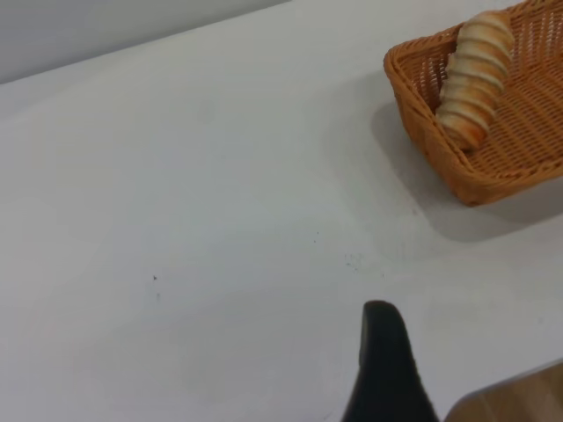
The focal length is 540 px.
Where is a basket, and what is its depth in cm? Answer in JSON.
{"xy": [413, 113], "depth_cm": 51.2}
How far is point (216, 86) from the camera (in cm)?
68.6
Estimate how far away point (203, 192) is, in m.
0.596
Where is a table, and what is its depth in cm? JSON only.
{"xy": [506, 381], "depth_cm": 45.9}
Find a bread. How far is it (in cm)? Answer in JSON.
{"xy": [475, 78], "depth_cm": 54.3}
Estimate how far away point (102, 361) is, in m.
0.497
